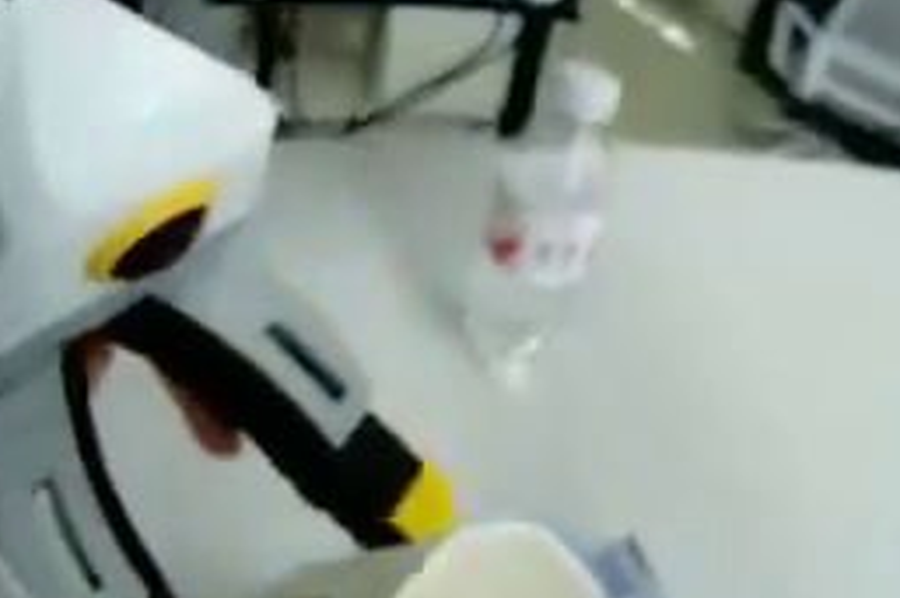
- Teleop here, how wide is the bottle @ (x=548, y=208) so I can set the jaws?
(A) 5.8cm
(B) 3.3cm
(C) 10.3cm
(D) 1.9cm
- (A) 5.8cm
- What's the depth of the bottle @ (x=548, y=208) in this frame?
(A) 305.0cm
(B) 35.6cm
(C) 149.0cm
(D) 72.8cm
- (B) 35.6cm
